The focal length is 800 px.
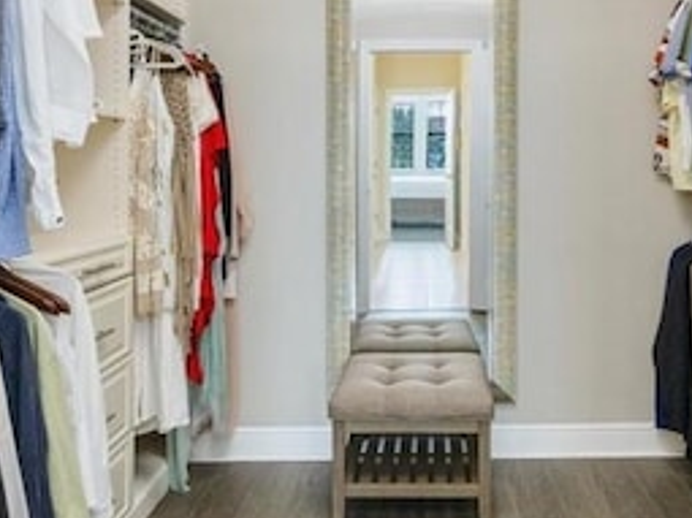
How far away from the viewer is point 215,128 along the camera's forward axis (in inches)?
111

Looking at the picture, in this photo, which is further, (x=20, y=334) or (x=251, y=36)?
(x=251, y=36)

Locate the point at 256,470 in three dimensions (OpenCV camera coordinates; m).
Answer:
(-0.31, 0.77, 3.15)

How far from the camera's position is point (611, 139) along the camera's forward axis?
119 inches

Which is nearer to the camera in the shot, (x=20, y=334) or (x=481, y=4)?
(x=20, y=334)

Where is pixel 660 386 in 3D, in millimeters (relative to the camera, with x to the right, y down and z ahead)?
(1138, 452, 2850)

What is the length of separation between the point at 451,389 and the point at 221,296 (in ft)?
3.12

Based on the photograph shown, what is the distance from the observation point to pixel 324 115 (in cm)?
310

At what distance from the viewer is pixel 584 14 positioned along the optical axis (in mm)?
2958

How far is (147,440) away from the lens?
3.11 meters

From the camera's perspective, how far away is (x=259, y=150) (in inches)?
124

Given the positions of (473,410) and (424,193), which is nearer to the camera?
(473,410)

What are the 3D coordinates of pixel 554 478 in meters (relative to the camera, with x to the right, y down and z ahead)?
(0.77, 0.78, 2.95)

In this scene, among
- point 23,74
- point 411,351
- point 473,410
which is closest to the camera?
point 23,74

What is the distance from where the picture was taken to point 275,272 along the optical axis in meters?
3.19

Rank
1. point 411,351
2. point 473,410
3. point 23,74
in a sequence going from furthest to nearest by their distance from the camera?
point 411,351 → point 473,410 → point 23,74

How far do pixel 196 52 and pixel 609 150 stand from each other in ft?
5.28

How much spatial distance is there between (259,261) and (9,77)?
1824 mm

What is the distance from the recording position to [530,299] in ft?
10.2

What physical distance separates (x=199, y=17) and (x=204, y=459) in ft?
5.55

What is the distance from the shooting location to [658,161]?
297cm

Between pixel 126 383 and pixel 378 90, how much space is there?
1.41 metres

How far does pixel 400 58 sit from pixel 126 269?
52.4 inches
